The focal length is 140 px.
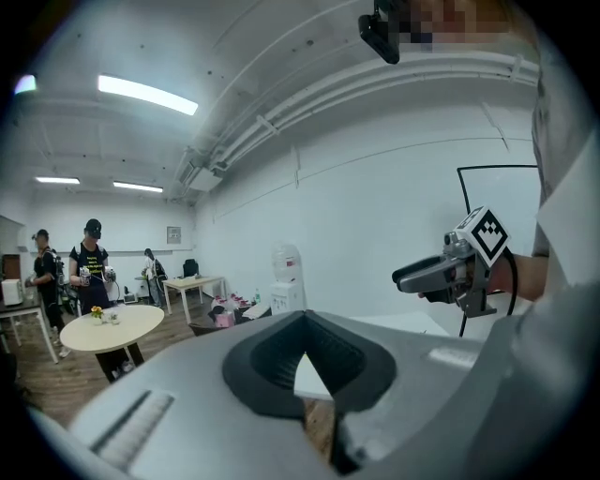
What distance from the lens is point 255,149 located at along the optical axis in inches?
89.34

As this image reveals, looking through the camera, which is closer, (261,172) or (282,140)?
(282,140)

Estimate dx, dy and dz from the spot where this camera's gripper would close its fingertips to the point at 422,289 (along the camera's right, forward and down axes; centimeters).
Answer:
(16.1, 4.7, 1.5)

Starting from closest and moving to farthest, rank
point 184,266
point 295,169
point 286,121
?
point 286,121 → point 295,169 → point 184,266

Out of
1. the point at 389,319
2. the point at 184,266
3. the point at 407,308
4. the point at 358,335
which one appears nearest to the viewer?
the point at 358,335

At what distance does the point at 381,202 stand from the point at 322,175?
72.6cm

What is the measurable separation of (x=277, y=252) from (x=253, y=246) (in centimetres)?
81.2

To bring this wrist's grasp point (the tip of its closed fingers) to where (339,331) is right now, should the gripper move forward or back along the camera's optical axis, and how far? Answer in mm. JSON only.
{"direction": "back", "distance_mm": 36}

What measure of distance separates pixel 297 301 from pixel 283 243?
704 mm

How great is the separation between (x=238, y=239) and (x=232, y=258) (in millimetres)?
429

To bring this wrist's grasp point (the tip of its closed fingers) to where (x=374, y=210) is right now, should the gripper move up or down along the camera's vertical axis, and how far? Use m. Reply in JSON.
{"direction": "up", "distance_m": 0.340}

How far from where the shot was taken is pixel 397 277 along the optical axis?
0.753 feet

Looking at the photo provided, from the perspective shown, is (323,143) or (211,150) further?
(211,150)

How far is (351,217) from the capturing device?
137.2cm

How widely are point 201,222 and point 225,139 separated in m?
2.764

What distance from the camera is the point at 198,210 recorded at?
391.9 centimetres

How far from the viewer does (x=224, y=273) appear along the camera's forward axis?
284.4 centimetres

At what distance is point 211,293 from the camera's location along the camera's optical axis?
3.408 meters

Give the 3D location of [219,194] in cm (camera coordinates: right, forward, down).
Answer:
(-194.8, 300.3, -109.7)

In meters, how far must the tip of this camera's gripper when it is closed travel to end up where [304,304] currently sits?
1.737

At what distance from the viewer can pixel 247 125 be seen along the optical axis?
6.154 ft

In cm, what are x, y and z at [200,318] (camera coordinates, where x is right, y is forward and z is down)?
(-196.8, 219.0, 150.8)

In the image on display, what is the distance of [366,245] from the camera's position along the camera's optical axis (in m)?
1.290

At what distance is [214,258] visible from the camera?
3.141 metres

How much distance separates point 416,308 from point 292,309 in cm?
126.2

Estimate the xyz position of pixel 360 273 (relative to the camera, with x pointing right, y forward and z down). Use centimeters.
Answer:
(57.8, 132.0, 32.4)

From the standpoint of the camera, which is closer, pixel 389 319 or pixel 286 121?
pixel 389 319
